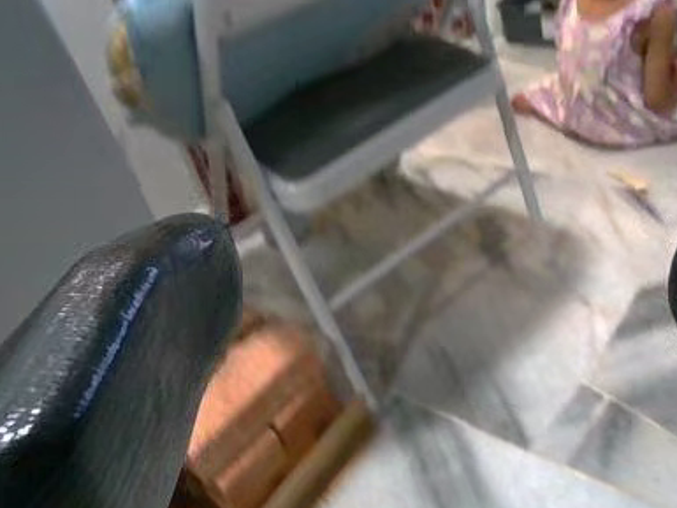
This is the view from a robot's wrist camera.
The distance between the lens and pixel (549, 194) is one thousand three hundred thirty-three millimetres.
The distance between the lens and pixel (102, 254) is eighty-two millimetres.
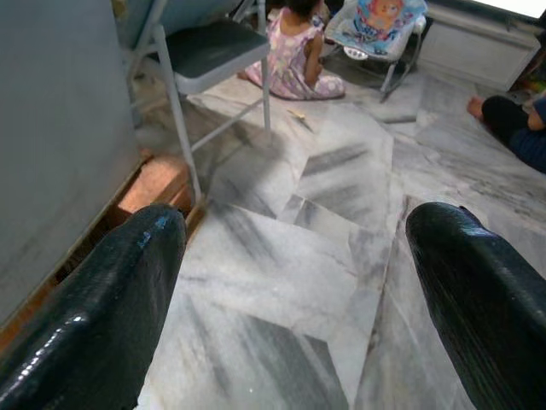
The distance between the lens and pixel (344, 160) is one thousand three hundred forty millimetres.
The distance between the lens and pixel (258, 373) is seven hundred eighty-four millimetres.
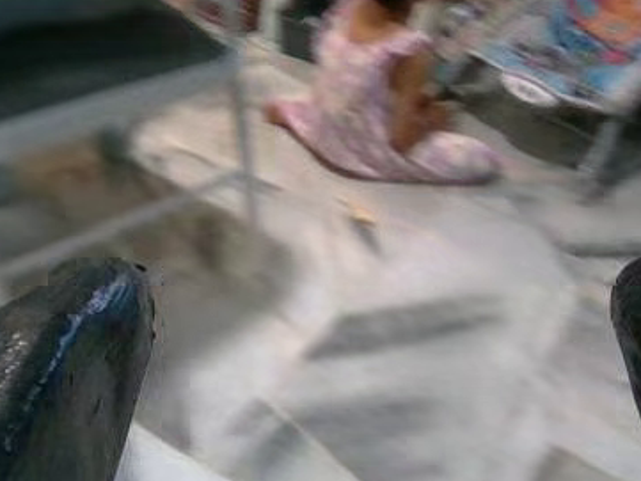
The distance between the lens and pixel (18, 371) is sixty-eight millimetres.
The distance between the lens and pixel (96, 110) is eight hundred sixty-four millimetres.
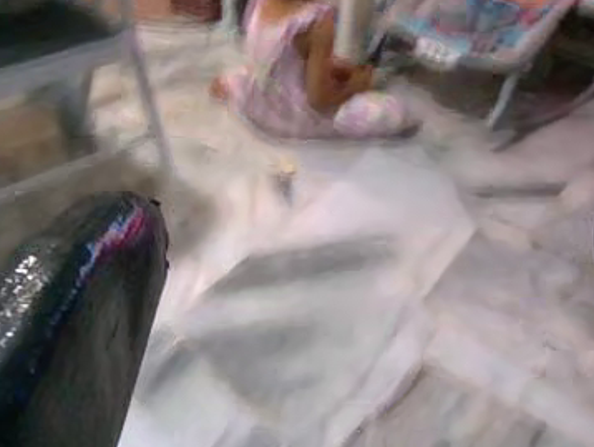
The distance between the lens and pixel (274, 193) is one thousand three hundred ninety-six millimetres.
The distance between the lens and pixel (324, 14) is one thousand three hundred seventy millimetres.
